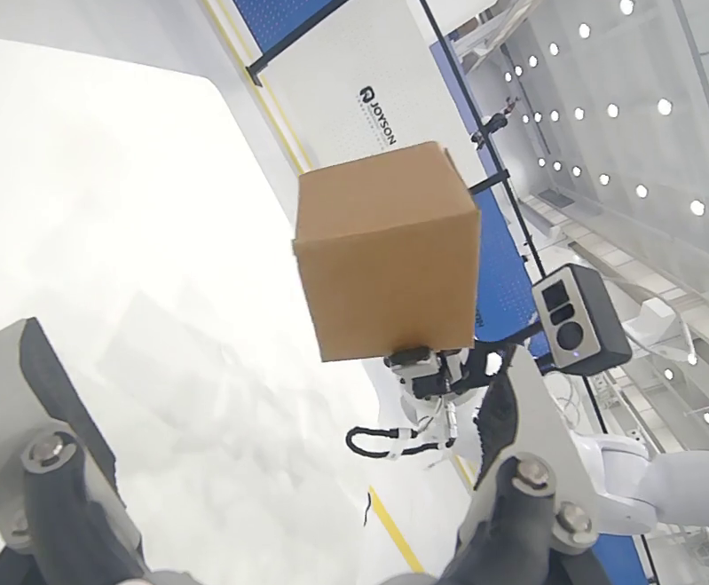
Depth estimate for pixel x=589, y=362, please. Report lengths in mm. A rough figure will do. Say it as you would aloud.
two hundred seventy-six millimetres
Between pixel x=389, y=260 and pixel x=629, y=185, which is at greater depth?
pixel x=629, y=185
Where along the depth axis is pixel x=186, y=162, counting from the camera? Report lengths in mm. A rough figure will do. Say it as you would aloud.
four hundred sixty-seven millimetres
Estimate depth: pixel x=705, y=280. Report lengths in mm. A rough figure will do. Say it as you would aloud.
six thousand one hundred seventy-one millimetres
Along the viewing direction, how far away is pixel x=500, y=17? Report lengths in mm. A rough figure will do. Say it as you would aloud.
six thousand one hundred eleven millimetres
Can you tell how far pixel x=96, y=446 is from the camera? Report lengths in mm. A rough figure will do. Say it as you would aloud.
eighty millimetres
